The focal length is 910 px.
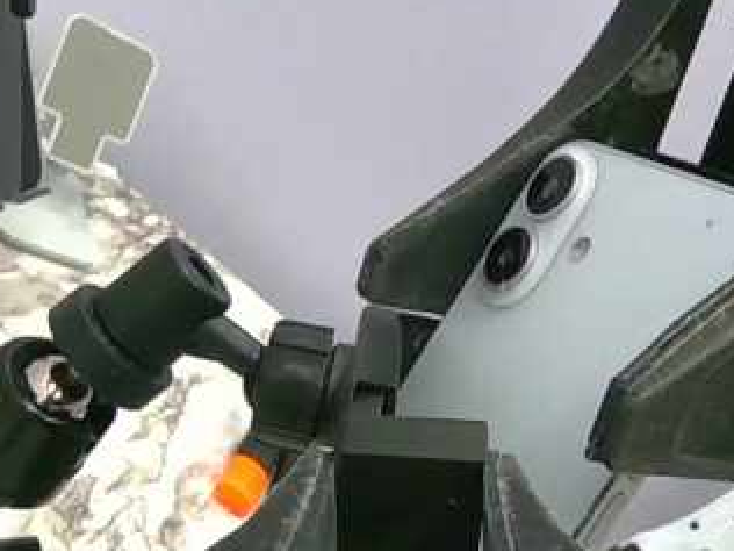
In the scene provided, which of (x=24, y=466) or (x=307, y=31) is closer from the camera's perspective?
(x=24, y=466)

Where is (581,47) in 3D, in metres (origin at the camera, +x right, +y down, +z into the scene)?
(0.163, -0.172, 0.695)

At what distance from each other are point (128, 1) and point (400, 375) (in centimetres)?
62.4

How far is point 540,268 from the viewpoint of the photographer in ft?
0.621

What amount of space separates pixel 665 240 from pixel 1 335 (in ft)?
1.498

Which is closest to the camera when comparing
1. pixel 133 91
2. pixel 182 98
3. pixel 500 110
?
pixel 133 91

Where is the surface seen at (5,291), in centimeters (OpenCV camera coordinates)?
(-21.5, 1.1, 56.8)

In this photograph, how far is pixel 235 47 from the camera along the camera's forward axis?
751mm

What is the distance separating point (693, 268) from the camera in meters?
0.158

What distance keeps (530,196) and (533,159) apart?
0.013 m

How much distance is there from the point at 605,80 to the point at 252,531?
15.4 cm

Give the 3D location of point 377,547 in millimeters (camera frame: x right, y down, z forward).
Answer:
(2, 42, 137)

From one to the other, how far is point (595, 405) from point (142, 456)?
16.47 inches

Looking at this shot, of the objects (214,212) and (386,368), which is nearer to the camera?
(386,368)

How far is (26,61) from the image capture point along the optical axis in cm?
40.0

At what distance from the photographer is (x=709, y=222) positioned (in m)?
0.160

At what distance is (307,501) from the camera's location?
11.7cm

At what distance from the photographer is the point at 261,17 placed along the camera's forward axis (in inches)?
29.16

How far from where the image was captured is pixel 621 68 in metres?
0.220

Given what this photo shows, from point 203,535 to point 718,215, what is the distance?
420 mm

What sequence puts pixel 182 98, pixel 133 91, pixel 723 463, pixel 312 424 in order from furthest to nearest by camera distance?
1. pixel 182 98
2. pixel 133 91
3. pixel 312 424
4. pixel 723 463

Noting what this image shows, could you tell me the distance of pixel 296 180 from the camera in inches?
30.35

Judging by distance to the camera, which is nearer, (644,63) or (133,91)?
(644,63)
